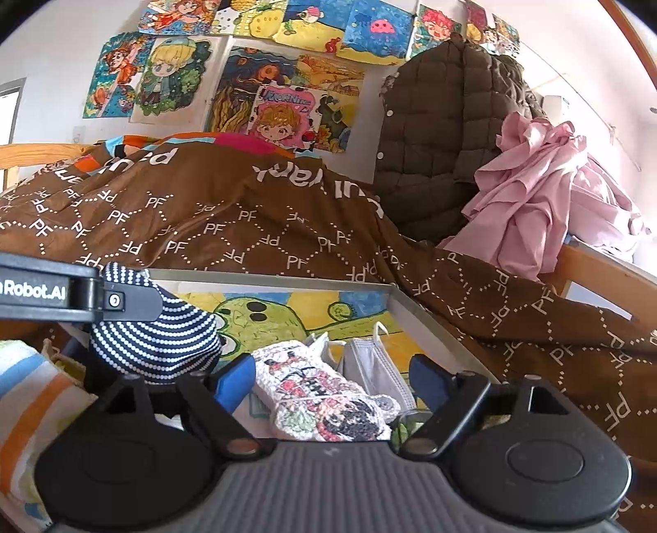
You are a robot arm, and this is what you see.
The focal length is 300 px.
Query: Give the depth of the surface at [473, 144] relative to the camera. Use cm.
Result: Around 60.9 centimeters.
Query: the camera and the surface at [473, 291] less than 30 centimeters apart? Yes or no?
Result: No.
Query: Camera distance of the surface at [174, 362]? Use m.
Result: Roughly 0.166 meters from the viewpoint.
